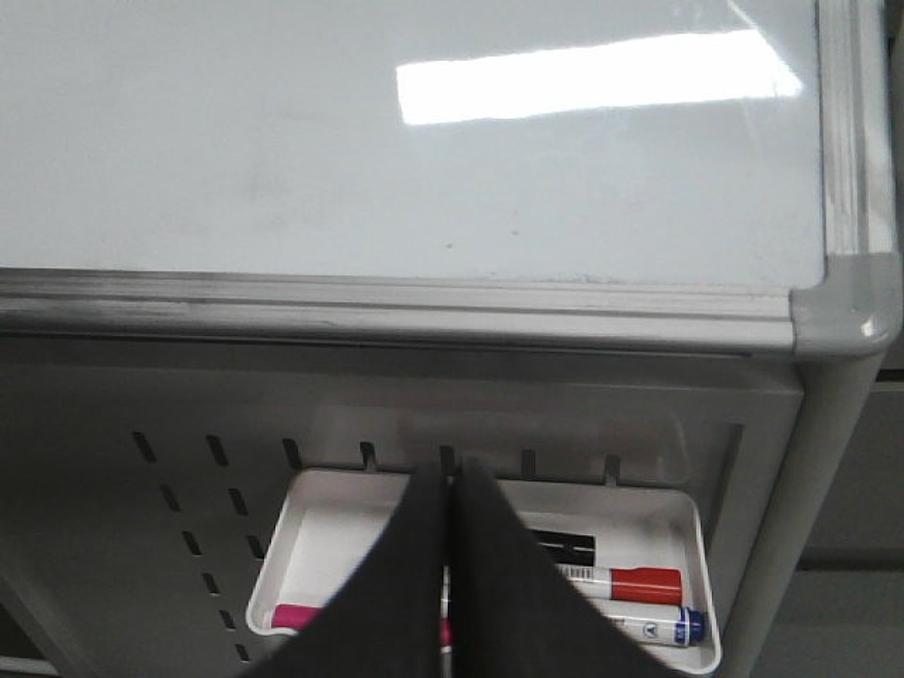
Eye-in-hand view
(1) How far forward is the white tray seen at (694, 545), measured from the fingertips along where the gripper points? Give it in cm. Leave out the unit.
Solution: 16.4
(2) Give me the in-plane correction for aiming the gripper at the white tray seen at (694, 545). Give it in cm. Leave out the unit. Positive means right and down.
Solution: +11.0, +13.7
